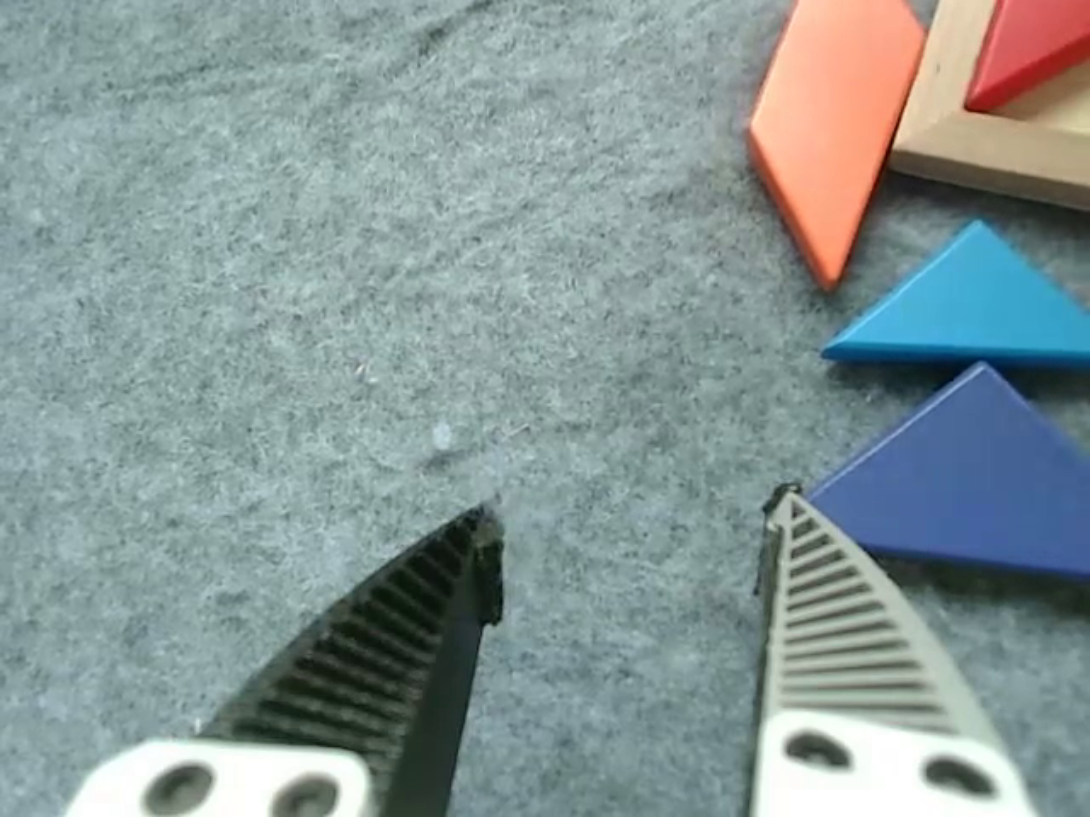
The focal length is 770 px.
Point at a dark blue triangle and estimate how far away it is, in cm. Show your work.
Position in the image: (971, 479)
Edge pixels: (945, 557), (968, 370)
Apparent span = √((968 − 945)² + (557 − 370)²) = 188 px
Physical span ≈ 3.1 cm
Distance = focal length × physical span ÷ apparent span = 770 × 3.1 ÷ 188 = 12.7 cm
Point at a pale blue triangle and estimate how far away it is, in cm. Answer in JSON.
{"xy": [971, 307], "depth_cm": 13.1}
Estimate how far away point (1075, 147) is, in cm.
13.1
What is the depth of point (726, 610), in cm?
14.2
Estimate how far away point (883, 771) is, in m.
0.07
